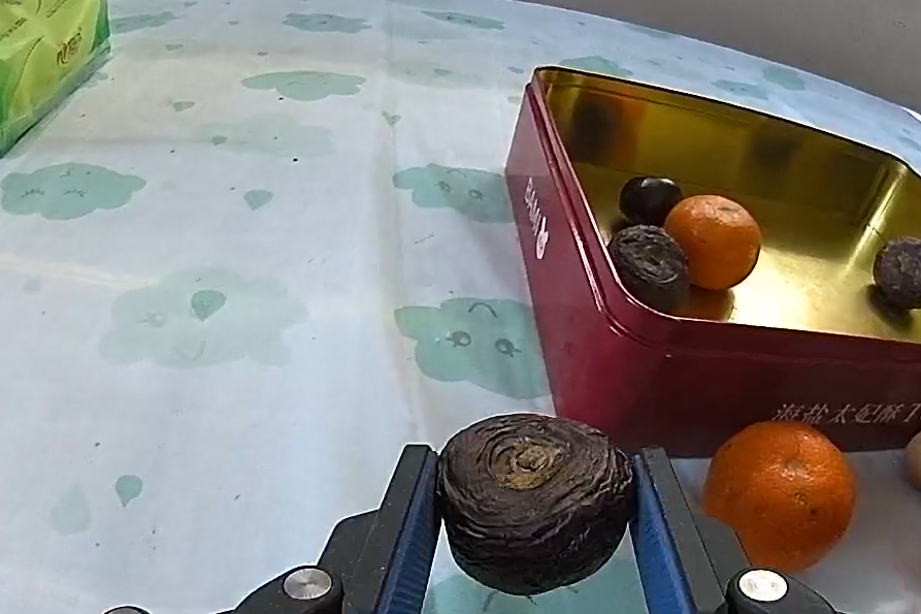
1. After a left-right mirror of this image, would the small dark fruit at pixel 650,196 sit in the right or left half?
left
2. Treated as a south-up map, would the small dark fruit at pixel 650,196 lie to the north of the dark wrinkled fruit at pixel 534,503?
no
